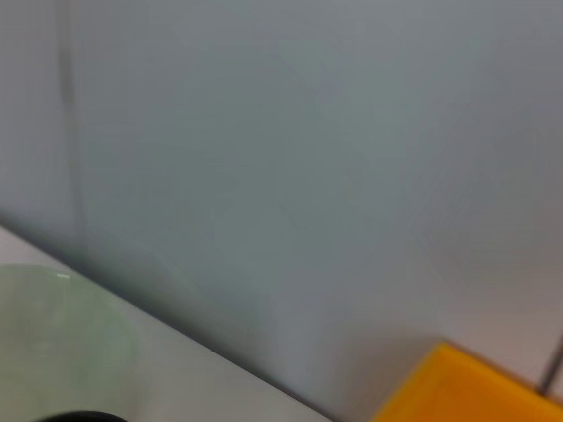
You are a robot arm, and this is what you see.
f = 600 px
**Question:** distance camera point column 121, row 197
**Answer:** 18.4 inches

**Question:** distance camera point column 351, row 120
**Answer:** 13.2 inches

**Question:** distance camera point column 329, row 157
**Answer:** 13.7 inches

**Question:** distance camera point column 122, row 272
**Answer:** 20.2 inches

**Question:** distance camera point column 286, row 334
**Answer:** 16.8 inches

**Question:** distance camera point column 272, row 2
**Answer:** 13.1 inches

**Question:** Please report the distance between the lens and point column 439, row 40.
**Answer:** 11.5 inches

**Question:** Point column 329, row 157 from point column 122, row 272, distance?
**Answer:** 9.7 inches

